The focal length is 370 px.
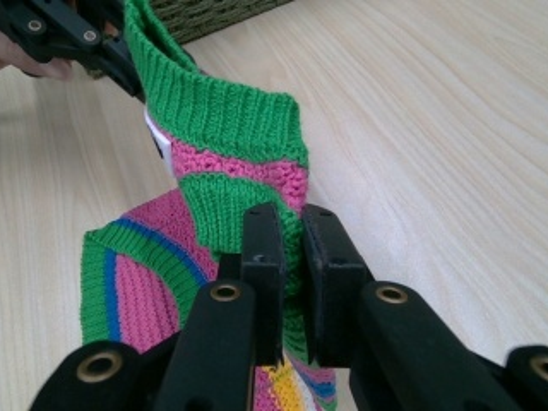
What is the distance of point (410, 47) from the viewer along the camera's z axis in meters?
0.312

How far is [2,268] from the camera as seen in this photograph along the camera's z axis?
0.812ft

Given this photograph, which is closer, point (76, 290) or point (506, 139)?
point (76, 290)

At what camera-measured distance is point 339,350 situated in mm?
77

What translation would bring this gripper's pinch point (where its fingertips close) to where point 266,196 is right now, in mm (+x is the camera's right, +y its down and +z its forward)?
(-4, -9, 7)

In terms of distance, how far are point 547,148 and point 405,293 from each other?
23.8 centimetres

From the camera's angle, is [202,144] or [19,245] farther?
[19,245]

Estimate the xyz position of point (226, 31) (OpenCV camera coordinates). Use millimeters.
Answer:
(-45, -166, 353)

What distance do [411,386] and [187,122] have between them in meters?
0.101

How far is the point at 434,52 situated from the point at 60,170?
31.4 cm

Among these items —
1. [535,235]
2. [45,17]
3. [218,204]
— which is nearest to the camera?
[218,204]

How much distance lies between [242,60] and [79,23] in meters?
0.180

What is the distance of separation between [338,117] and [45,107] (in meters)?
0.265

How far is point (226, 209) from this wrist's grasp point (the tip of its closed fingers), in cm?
1.8

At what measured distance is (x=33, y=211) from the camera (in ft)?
0.886

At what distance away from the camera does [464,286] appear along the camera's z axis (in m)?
0.209

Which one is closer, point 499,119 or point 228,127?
point 228,127

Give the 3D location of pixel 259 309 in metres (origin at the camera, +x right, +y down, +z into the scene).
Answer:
(-0.003, 0.021, 0.075)

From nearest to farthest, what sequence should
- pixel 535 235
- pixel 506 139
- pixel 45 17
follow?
pixel 45 17 < pixel 535 235 < pixel 506 139

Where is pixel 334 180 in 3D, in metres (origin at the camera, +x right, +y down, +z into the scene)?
(0.040, -0.017, 0.254)

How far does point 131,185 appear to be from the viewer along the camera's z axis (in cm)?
27.1

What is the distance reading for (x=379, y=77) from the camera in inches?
11.72

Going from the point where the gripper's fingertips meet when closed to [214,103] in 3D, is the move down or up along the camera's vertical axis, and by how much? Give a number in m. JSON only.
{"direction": "up", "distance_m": 0.039}

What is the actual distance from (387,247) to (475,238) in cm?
4.9

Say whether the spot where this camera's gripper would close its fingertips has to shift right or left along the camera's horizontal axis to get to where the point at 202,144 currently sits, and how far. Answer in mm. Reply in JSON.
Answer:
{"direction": "left", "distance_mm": 25}

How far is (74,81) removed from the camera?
344 millimetres

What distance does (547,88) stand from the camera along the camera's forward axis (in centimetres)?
27.3
